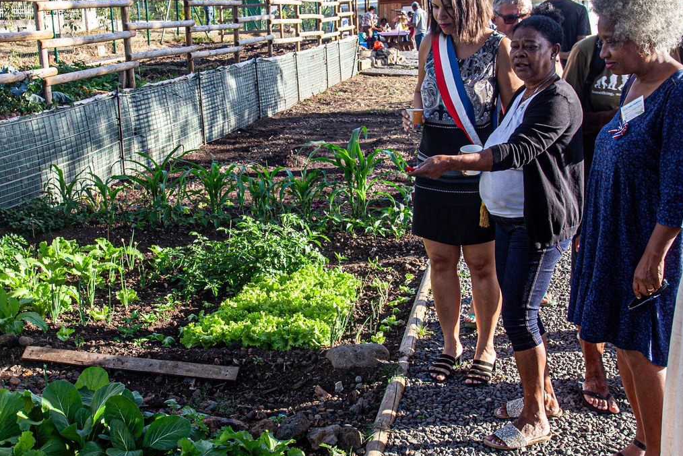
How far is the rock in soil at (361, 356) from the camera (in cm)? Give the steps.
Endpoints: (327, 358), (389, 354)
Actual size ≈ 32.0 cm
Size in the image = √((389 - 327)² + (358 - 354)²) = 62 px
Focal length ≈ 730 px
Distance from the camera = focal length × actual size / size in the image = 730 × 32.0 / 62 = 376.8 cm
